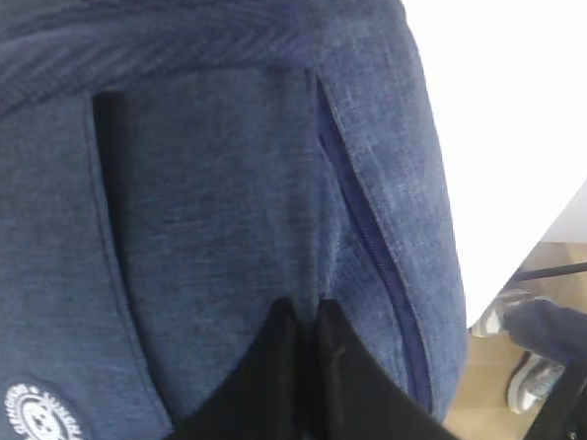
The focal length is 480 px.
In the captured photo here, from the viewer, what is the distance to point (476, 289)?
18.99 inches

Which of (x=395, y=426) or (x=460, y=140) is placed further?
(x=460, y=140)

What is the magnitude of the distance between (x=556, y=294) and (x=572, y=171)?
3.628 feet

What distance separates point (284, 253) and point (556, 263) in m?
1.538

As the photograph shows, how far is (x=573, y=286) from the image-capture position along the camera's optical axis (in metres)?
1.574

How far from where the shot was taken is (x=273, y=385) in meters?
0.081

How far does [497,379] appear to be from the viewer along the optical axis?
4.676ft

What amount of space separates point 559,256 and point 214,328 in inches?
61.18

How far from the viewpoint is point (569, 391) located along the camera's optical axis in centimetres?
50.4

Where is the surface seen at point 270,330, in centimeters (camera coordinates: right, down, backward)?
(-0.5, 2.3, -10.0)

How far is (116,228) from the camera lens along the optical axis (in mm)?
124

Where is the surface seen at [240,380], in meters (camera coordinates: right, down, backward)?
(-0.009, 0.027, -0.083)

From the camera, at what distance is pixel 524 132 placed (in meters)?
0.514

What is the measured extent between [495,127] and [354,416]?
47.5 cm

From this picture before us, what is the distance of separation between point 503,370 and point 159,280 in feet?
5.009

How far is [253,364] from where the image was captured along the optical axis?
88 mm

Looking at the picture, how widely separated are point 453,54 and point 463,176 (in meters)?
0.113

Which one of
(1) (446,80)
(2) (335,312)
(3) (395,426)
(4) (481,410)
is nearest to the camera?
(3) (395,426)

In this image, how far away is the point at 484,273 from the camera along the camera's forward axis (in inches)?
19.22

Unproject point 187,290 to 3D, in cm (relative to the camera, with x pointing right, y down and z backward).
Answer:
(-2.6, 1.8, -12.2)

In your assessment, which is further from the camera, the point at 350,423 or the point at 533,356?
the point at 533,356

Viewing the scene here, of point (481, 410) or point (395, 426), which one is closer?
point (395, 426)

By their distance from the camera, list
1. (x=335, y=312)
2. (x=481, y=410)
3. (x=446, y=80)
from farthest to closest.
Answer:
1. (x=481, y=410)
2. (x=446, y=80)
3. (x=335, y=312)
